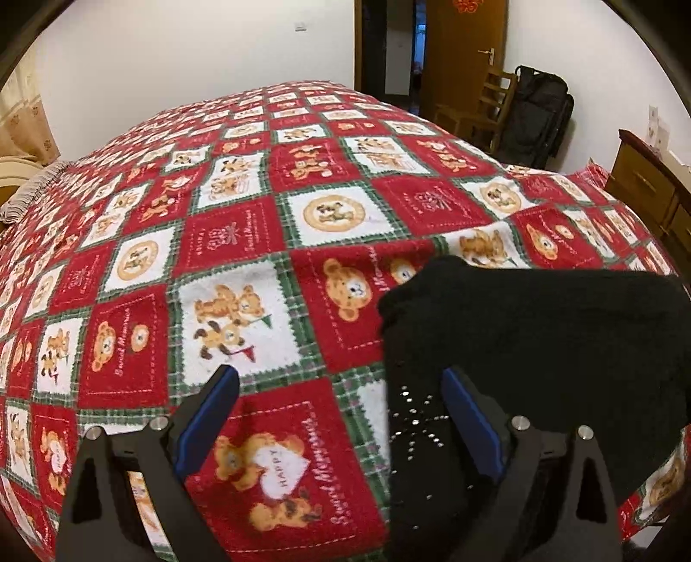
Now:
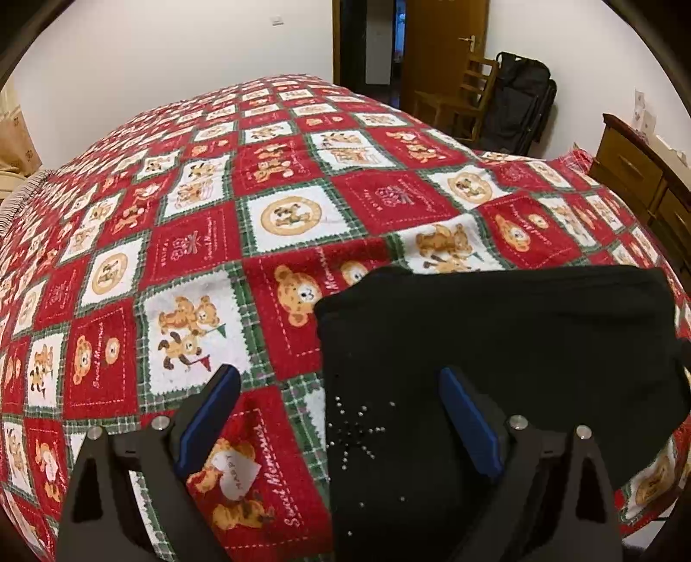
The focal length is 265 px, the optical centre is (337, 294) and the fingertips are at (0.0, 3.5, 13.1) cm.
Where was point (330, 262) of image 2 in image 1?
[379, 259]
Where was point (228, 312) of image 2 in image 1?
[274, 303]
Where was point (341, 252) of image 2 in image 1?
[391, 250]
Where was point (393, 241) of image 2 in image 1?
[440, 242]
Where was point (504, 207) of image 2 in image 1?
[533, 217]
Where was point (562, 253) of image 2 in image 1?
[586, 262]
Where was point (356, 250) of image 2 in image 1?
[404, 248]
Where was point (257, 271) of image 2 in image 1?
[305, 263]
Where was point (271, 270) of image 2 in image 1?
[319, 263]
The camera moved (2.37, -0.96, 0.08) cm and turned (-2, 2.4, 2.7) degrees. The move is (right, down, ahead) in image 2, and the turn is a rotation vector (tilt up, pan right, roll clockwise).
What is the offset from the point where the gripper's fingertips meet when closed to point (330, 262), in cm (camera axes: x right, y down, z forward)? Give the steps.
Same point in image 1: (379, 259)
Lens distortion: small
Corrected for the turn = (379, 259) rotated by (2, -2.4, -2.7) degrees = (366, 248)
Shift in x = 366 - 330 = 36 px
Pixels from centre = 366 - 337 = 29 px
Depth = (focal length * move right - pixels from centre * move ahead) / shift = (265 * 2.37 - 29 * 0.08) / 36 = (628.05 - 2.32) / 36 = 625.73 / 36 = 17.4 cm
Right of the camera = (x - centre x) * depth / focal length = (330 - 337) * 17.4 / 265 = -0.5 cm
Down from the camera = (y - centre y) * depth / focal length = (262 - 294) * 17.4 / 265 = -2.1 cm
Offset = (right, down, depth) - fingertips = (-0.5, -2.1, 17.4) - (0.0, 3.5, 13.1) = (-0.5, -5.6, 4.3) cm
Would closing now pinch that exact spot? no
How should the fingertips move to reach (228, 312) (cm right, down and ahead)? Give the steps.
Same point in image 1: (274, 303)
Lens distortion: too large to triangulate
Depth ~ 15.8 cm
Right of the camera ~ -6.9 cm
Down from the camera ~ 1.1 cm
Offset = (right, down, depth) - fingertips = (-6.9, 1.1, 15.8) - (0.0, 3.5, 13.1) = (-6.9, -2.4, 2.7) cm
Would closing now pinch that exact spot? no
